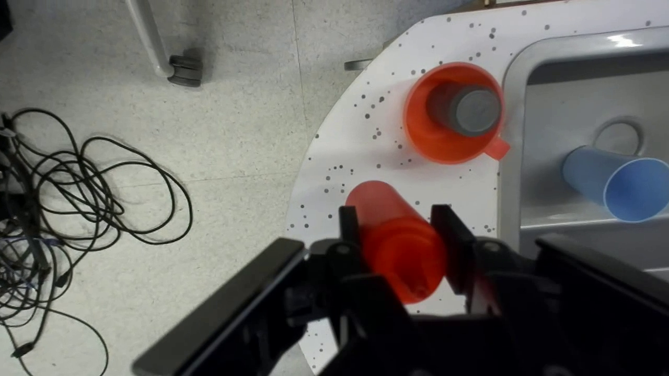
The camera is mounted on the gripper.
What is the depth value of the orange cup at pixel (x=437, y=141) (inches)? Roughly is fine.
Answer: 9 in.
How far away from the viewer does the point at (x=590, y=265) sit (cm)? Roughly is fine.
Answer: 11 cm.
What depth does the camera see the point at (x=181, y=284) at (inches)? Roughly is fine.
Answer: 37 in.
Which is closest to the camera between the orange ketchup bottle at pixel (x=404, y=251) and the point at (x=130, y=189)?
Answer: The orange ketchup bottle at pixel (x=404, y=251).
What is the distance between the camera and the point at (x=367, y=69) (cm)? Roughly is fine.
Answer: 25 cm.
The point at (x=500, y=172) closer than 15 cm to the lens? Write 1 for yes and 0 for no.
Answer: 0
